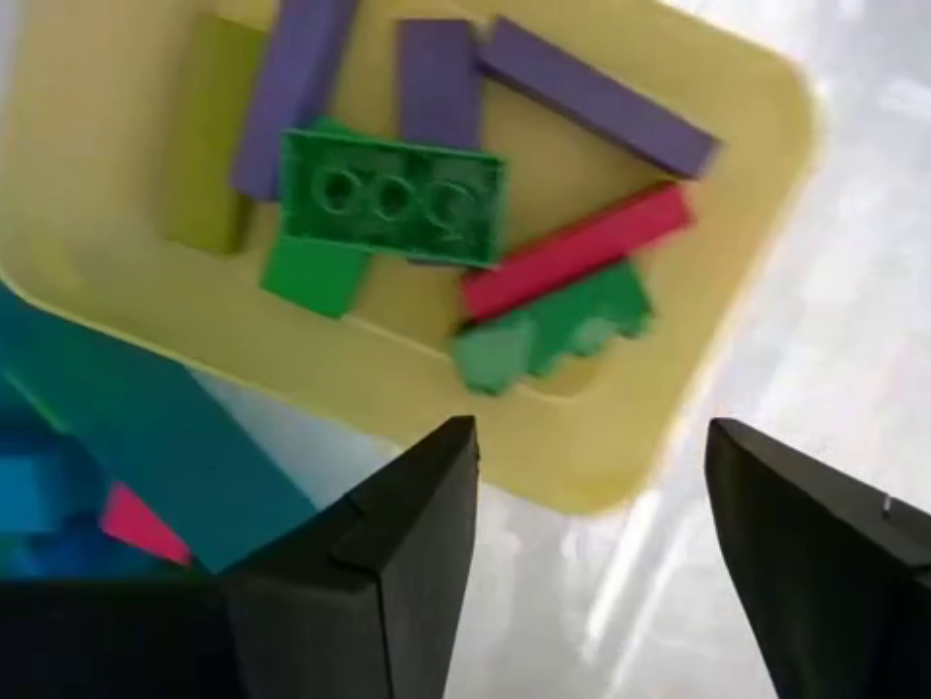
Quick check: width of the small green block at x=383, y=195? Report lengths in cm.
3.3
Okay, and how long is the small green block at x=383, y=195? Report lengths in cm.
6.8
How far into the scene is the small green block at x=383, y=195, counting from the camera? Report lengths in cm.
19.1
Compute the norm of the vector from the small green block at x=383, y=195 to the yellow tray at x=383, y=391. Report lengths in cm.
6.0
